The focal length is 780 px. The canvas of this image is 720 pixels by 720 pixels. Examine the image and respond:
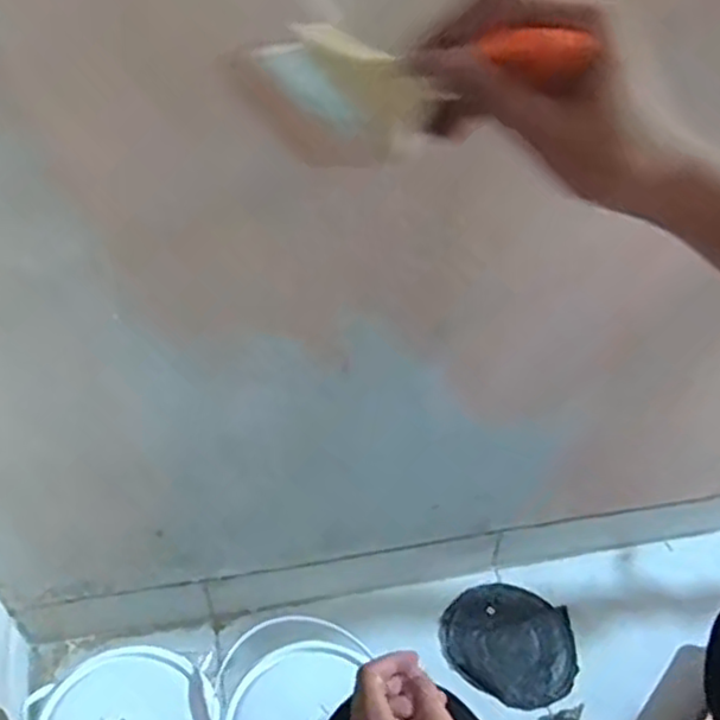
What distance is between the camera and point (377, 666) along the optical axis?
0.596 m

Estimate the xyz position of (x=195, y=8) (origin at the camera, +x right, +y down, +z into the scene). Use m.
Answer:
(-0.113, -0.239, 0.543)

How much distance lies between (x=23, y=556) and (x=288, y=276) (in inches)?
18.28

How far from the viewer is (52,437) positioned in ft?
2.453

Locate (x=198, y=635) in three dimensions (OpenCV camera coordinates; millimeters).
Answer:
(-210, 358, 998)

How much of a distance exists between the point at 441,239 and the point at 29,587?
24.78 inches

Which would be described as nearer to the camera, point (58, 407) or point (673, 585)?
point (58, 407)

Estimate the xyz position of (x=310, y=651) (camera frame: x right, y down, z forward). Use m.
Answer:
(-0.052, 0.305, 0.804)

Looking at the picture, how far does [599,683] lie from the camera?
969 millimetres

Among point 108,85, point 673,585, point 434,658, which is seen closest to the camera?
point 108,85

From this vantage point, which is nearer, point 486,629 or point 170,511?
point 170,511

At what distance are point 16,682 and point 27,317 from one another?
19.76 inches

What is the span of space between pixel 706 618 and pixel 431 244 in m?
0.697

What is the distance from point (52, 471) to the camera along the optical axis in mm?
778

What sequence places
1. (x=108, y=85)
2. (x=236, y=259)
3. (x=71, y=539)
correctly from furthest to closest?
(x=71, y=539)
(x=236, y=259)
(x=108, y=85)

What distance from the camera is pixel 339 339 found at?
748mm

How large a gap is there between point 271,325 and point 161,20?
0.275 meters

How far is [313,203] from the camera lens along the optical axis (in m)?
0.662

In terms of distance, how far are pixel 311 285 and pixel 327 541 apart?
401mm

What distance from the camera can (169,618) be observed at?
0.996 meters

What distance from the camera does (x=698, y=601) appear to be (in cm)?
107.8

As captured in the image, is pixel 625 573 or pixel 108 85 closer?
pixel 108 85

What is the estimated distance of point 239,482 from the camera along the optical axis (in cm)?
85.1
